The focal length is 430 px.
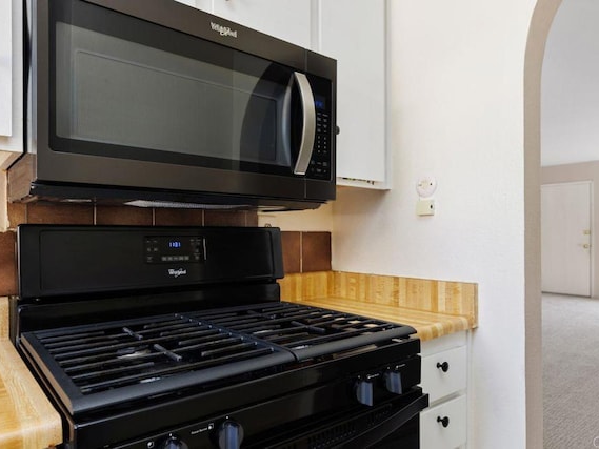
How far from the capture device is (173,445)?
26.2 inches

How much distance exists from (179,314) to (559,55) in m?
3.23

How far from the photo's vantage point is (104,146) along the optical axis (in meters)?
0.92

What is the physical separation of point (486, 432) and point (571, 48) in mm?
2737

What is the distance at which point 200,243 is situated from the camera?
135 centimetres

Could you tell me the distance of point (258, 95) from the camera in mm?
1145

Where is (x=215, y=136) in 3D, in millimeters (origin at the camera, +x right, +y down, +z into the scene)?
(-207, -218, 1072)

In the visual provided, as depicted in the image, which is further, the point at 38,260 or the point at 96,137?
the point at 38,260

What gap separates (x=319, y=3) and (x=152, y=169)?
2.78 ft

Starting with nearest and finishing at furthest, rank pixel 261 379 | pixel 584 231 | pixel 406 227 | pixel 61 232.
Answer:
pixel 261 379 < pixel 61 232 < pixel 406 227 < pixel 584 231

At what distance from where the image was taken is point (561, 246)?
742cm

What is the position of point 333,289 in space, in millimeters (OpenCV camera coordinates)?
(150, 290, 1924)

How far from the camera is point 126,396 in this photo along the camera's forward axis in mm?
653

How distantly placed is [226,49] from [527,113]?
3.19ft

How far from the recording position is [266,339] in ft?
3.21

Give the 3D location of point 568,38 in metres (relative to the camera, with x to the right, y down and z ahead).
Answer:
(1.76, -1.22, 2.81)

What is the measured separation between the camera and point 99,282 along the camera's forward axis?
1155 mm

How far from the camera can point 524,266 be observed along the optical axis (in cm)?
137

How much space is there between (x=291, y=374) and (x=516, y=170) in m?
1.02

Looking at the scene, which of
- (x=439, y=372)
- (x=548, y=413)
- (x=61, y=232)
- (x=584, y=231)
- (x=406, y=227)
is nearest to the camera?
(x=61, y=232)

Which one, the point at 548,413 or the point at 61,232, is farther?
the point at 548,413

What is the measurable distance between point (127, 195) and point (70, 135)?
0.18 meters

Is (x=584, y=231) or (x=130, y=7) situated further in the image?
(x=584, y=231)
